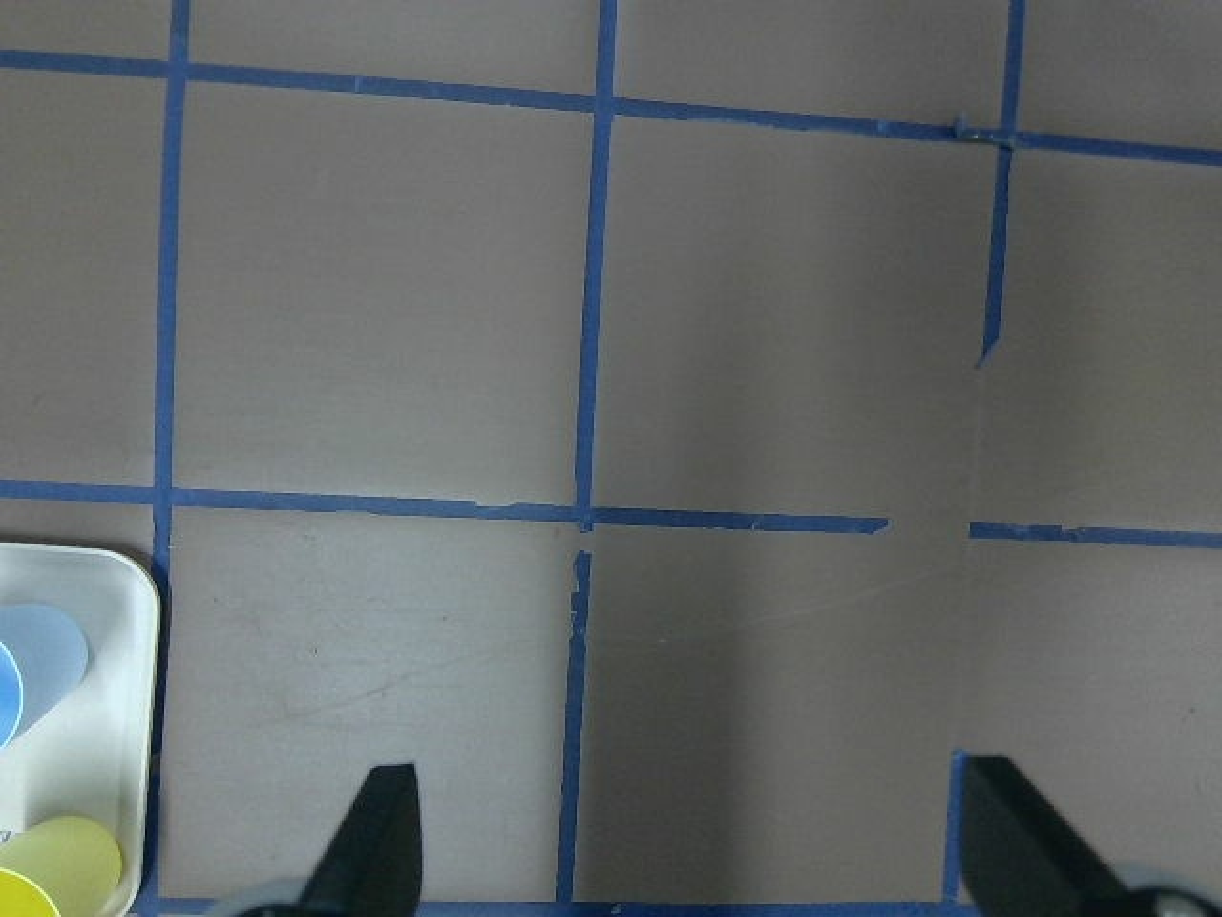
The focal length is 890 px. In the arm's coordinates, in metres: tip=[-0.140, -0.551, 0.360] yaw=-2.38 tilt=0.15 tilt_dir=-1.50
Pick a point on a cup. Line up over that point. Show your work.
Cup: at (62, 868)
Going straight down, the gripper lands at: (585, 559)
Offset right in the picture: about -0.274 m
Offset up in the picture: about -0.147 m
Picture right, in the arm's axes = (cos(yaw), sin(yaw)) = (cos(-2.38), sin(-2.38)) = (-0.724, -0.690)
Picture up, in the arm's axes = (-sin(yaw), cos(yaw)) = (0.690, -0.724)
Move = offset right * picture right + offset up * picture up = -0.274 * (-0.724, -0.690) + (-0.147) * (0.690, -0.724) = (0.097, 0.295) m
Target = tip + move = (-0.140, -0.551) + (0.097, 0.295) = (-0.043, -0.256) m
Distance to move = sqrt(0.097^2 + 0.295^2) = 0.311 m
Already lined up (within 0.02 m)? 0.311 >= 0.02, so no
